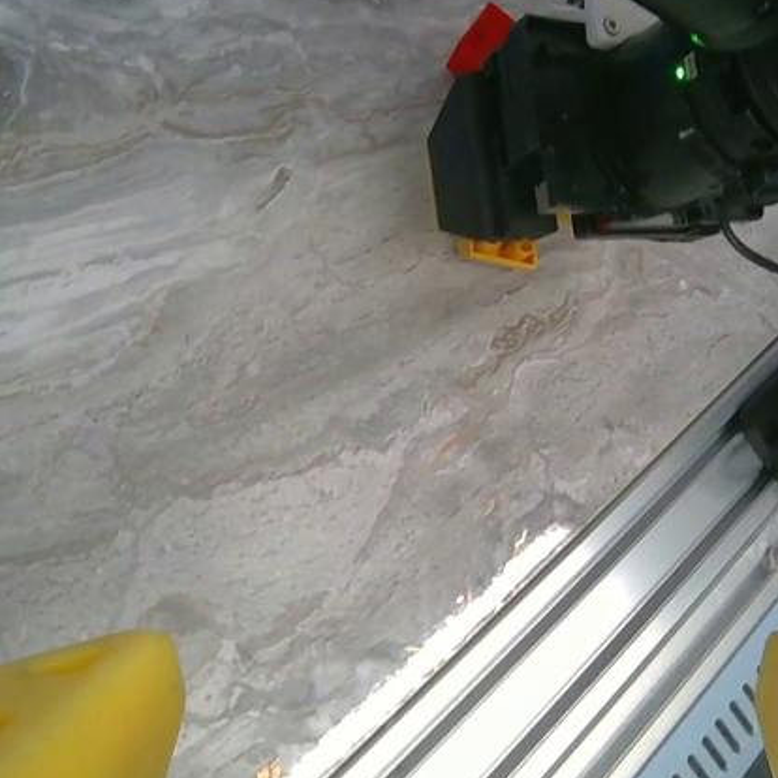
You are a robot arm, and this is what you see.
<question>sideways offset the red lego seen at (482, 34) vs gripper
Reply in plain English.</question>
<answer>Approximately 0.2 inches right.</answer>
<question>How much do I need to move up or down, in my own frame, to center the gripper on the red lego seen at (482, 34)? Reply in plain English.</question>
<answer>3.0 inches up in the tool frame.</answer>
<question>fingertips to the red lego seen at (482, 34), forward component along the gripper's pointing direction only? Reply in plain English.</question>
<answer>12.0 inches forward.</answer>
